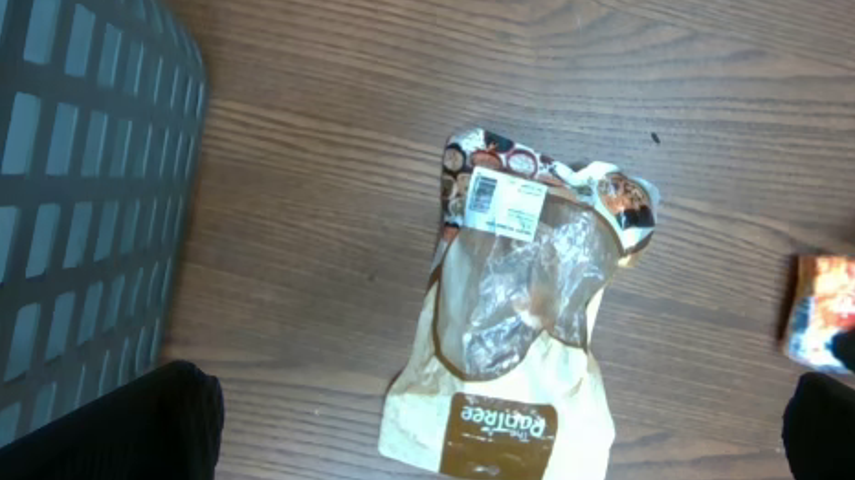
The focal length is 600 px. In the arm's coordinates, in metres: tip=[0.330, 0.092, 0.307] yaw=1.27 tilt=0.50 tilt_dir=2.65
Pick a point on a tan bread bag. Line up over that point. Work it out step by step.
Tan bread bag: pixel (498, 413)
Where the gripper would land: (449, 256)
Gap right in the image ≈ 0.031 m
Gap up in the image ≈ -0.098 m
Image right, in the arm's axes = (cos(yaw), sin(yaw)) = (cos(1.27), sin(1.27)) = (0.296, 0.955)
Image up, in the arm's axes = (-sin(yaw), cos(yaw)) = (-0.955, 0.296)
Move = gap right × image right + gap up × image up = 0.031 × (0.296, 0.955) + (-0.098) × (-0.955, 0.296) = (0.103, 0.001) m
Goal = tip + move = (0.330, 0.092) + (0.103, 0.001) = (0.433, 0.093) m
Length of the move = √(0.103² + 0.001²) = 0.103 m
Lined up before the move (within 0.02 m)? 0.103 ≥ 0.02, so no
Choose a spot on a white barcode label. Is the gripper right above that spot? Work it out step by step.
White barcode label: pixel (505, 196)
Where the gripper would land: (449, 256)
Gap right in the image ≈ 0.034 m
Gap up in the image ≈ 0.038 m
Image right, in the arm's axes = (cos(yaw), sin(yaw)) = (cos(1.27), sin(1.27)) = (0.296, 0.955)
Image up, in the arm's axes = (-sin(yaw), cos(yaw)) = (-0.955, 0.296)
Move = gap right × image right + gap up × image up = 0.034 × (0.296, 0.955) + 0.038 × (-0.955, 0.296) = (-0.026, 0.044) m
Goal = tip + move = (0.330, 0.092) + (-0.026, 0.044) = (0.304, 0.136) m
Length of the move = √((-0.026)² + 0.044²) = 0.051 m
Lined up (within 0.02 m)? 0.051 ≥ 0.02, so no
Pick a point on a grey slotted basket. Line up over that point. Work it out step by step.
Grey slotted basket: pixel (57, 85)
Where the gripper would land: (449, 256)
Gap right in the image ≈ -0.143 m
Gap up in the image ≈ 0.072 m
Image right, in the arm's axes = (cos(yaw), sin(yaw)) = (cos(1.27), sin(1.27)) = (0.296, 0.955)
Image up, in the arm's axes = (-sin(yaw), cos(yaw)) = (-0.955, 0.296)
Move = gap right × image right + gap up × image up = -0.143 × (0.296, 0.955) + 0.072 × (-0.955, 0.296) = (-0.111, -0.115) m
Goal = tip + move = (0.330, 0.092) + (-0.111, -0.115) = (0.219, -0.023) m
Length of the move = √((-0.111)² + (-0.115)²) = 0.160 m
Lined up before the move (within 0.02 m)? 0.160 ≥ 0.02, so no
